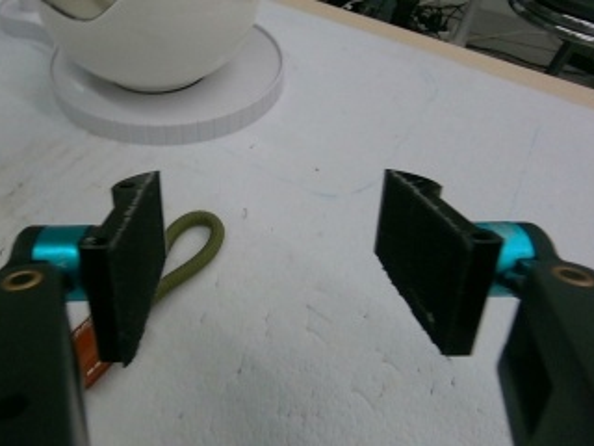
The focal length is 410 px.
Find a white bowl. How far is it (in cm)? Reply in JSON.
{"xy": [153, 43], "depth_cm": 21.3}
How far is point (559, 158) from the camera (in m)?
0.255
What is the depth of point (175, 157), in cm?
24.5
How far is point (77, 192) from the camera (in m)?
0.224
